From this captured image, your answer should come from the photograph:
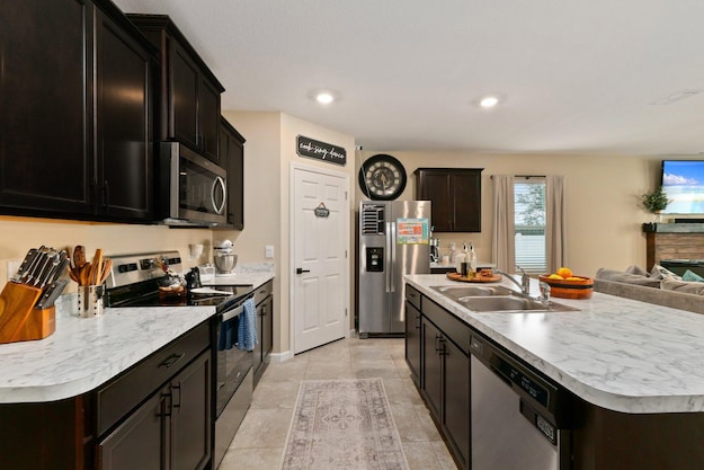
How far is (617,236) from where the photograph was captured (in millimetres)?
5399

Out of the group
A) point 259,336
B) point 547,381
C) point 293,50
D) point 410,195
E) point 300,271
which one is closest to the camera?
point 547,381

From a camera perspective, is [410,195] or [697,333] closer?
[697,333]

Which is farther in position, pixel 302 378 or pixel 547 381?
pixel 302 378

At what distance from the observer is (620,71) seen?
8.65 feet

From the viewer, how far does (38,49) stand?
1.17m

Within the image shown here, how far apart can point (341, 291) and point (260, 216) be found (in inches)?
54.9

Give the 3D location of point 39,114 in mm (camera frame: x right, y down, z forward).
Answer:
(-1089, -420, 1160)

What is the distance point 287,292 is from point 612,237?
211 inches

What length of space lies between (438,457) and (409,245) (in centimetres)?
266

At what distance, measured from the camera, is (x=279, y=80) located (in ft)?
9.16

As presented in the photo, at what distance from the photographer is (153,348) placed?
118 cm

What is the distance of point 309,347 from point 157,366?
2.62 meters

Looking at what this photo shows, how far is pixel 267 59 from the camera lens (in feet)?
8.08

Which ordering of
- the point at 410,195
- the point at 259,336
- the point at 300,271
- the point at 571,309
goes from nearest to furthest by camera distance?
the point at 571,309 → the point at 259,336 → the point at 300,271 → the point at 410,195

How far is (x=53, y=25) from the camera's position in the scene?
123cm

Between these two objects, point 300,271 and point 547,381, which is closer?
point 547,381

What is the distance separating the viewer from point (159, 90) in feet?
6.21

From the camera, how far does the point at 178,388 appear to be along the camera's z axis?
1.39 m

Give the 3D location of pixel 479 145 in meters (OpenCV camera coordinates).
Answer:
(1.87, -1.30, 4.82)

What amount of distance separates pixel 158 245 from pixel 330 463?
76.4 inches

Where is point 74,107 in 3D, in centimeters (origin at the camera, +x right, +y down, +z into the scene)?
(-110, -51, 132)

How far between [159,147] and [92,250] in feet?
2.24
